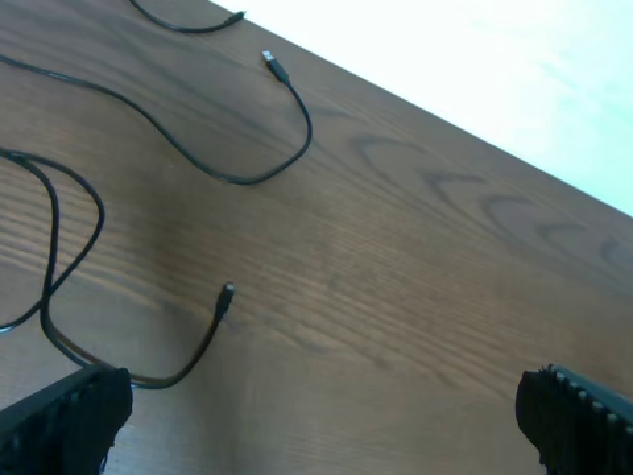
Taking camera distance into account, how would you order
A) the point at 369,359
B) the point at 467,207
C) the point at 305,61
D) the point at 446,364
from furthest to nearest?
the point at 467,207, the point at 305,61, the point at 446,364, the point at 369,359

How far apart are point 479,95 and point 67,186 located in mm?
480

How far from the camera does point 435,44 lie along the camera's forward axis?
19.21 inches

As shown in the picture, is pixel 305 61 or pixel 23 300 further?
pixel 305 61

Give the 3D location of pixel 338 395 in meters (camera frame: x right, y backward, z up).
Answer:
(0.022, -0.426, -0.157)

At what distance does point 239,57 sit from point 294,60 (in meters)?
0.070

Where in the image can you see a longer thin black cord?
(306, 126)

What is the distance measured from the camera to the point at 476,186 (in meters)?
0.586

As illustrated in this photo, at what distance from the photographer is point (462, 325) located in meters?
0.510

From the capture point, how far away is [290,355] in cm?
42.0

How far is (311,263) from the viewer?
1.499ft

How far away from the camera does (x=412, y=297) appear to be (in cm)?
49.4

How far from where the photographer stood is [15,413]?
71 mm

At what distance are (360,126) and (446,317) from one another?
256 mm

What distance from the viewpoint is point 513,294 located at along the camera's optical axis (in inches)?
21.91

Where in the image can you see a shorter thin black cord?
[224,302]

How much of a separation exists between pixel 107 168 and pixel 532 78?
0.481 metres

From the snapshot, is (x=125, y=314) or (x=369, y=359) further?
(x=369, y=359)

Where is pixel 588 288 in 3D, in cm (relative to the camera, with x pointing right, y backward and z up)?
(40.3, -61.8, -7.5)
